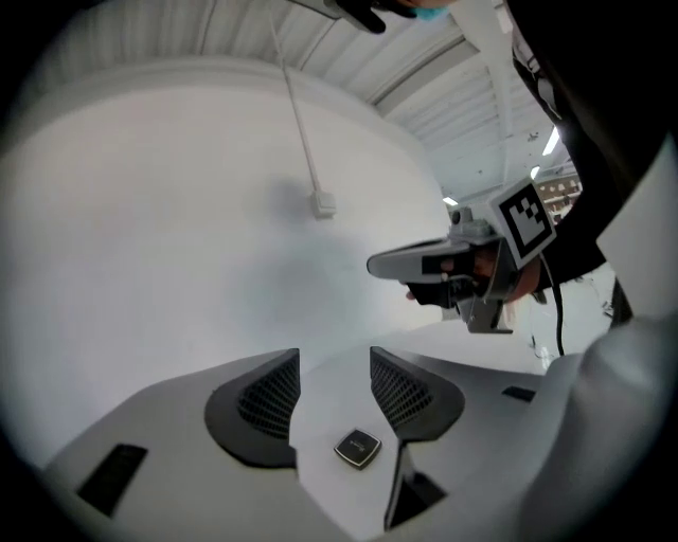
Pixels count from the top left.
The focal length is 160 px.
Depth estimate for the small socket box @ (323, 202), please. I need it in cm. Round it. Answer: The small socket box @ (323, 202) sits about 54 centimeters away.
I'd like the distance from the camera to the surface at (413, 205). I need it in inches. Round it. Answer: 42 inches.
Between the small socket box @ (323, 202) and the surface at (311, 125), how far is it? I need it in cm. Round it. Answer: About 47 centimeters, straight-line.
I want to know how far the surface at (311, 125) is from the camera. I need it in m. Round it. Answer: Its depth is about 0.61 meters.
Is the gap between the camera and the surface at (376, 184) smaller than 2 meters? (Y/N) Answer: Y
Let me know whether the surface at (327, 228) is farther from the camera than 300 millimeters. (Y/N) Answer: Y
